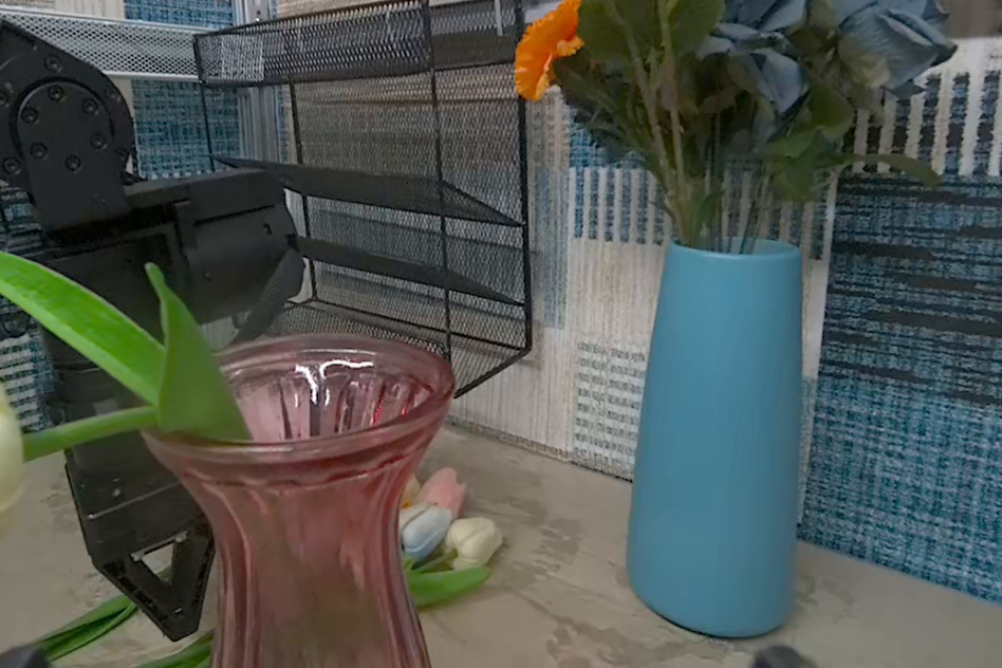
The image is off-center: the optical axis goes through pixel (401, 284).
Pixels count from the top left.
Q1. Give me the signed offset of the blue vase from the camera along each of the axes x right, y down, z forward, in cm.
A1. (18.0, 8.0, 40.3)

